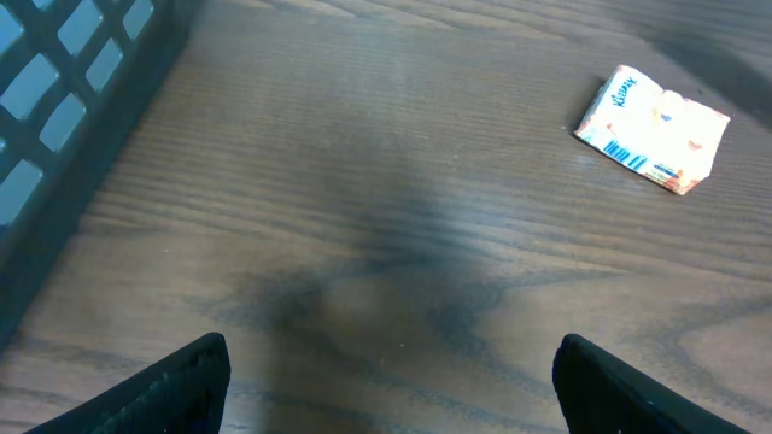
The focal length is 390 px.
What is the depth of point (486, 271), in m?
0.21
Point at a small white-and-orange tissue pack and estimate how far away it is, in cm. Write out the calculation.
Location: (655, 130)
Endpoints: (595, 100), (712, 160)
Span in pixels = √((712 - 595)² + (160 - 100)²) = 131 px
Actual span ≈ 7.6 cm
Distance from the camera = focal length · actual span / span in pixels = 390 · 7.6 / 131 = 22.6 cm
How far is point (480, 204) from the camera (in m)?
0.22
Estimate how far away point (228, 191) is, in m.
0.21
